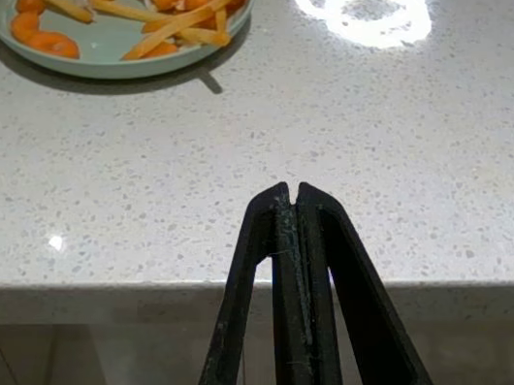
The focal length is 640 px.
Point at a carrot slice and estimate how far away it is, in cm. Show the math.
Location: (47, 42)
Opposite edges: (31, 36), (79, 50)
Size in the image = sqrt((79 - 31)**2 + (50 - 36)**2) = 50 px
True size ~ 3.4 cm
Depth = focal length * true size / size in the image = 640 * 3.4 / 50 = 43.5 cm
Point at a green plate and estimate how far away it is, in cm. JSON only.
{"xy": [107, 37], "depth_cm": 44.8}
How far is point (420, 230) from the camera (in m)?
0.354
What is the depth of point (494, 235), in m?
0.355
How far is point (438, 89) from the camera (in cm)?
43.9
